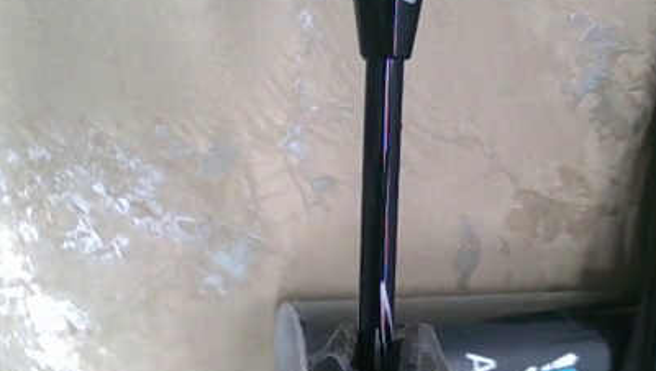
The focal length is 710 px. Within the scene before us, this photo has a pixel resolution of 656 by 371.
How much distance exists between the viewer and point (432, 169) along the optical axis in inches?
13.76

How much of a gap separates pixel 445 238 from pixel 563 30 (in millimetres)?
121

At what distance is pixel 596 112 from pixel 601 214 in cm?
6.0

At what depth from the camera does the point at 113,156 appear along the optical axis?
311 millimetres

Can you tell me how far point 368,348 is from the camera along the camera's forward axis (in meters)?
0.123

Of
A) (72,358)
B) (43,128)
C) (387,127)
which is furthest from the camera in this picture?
(72,358)

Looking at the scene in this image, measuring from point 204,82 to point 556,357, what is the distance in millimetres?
205

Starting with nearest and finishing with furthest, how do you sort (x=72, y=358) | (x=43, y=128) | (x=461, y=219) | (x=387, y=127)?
(x=387, y=127), (x=43, y=128), (x=72, y=358), (x=461, y=219)

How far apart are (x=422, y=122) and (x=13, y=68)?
17.3cm

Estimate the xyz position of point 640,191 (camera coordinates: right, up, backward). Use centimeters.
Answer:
(18.1, -0.3, -38.7)

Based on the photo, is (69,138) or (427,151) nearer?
(69,138)

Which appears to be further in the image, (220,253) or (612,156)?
(612,156)

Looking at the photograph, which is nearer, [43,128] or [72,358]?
[43,128]

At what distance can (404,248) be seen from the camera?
1.176ft

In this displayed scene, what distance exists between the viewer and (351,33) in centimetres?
32.0

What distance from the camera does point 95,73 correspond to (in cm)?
30.0

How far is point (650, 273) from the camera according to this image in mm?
339

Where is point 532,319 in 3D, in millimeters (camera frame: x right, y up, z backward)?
(101, -66, -335)

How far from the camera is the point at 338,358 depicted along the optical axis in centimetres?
11.9

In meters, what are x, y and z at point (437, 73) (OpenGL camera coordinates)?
(0.053, 0.053, -0.335)

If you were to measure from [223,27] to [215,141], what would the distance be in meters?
0.049

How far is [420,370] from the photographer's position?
0.364 feet
